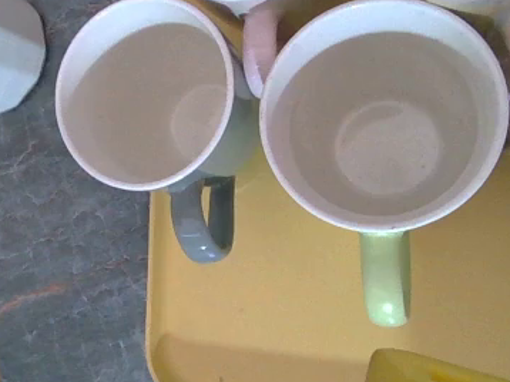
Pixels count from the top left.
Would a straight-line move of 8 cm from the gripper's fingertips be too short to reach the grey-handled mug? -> Yes
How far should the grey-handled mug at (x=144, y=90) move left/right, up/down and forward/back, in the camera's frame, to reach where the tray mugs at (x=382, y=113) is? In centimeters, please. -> 12 cm right, 1 cm down and 0 cm forward
